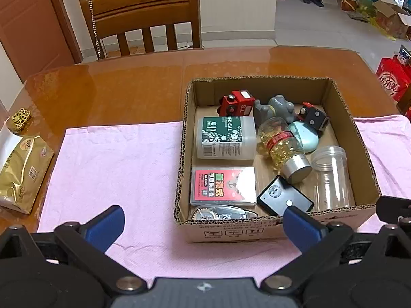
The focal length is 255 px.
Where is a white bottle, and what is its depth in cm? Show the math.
Location: (226, 137)
Edges: (195, 136), (255, 138)
Size in the image = sqrt((255 - 195)^2 + (138 - 136)^2) = 60 px
Actual size: about 8.3 cm
Depth = focal length * actual size / size in the image = 255 * 8.3 / 60 = 35.3 cm
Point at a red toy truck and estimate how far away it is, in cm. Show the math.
Location: (236, 102)
Edges: (220, 103), (253, 103)
Size in the image = 253 - 220 = 33 px
Actual size: about 5.4 cm
Depth = focal length * actual size / size in the image = 255 * 5.4 / 33 = 41.7 cm
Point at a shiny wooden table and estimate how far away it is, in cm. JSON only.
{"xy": [105, 90], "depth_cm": 53.1}
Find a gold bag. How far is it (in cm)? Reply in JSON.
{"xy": [19, 171], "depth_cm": 34.0}
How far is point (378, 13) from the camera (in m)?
2.213
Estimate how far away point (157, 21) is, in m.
0.748
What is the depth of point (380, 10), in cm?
213.3
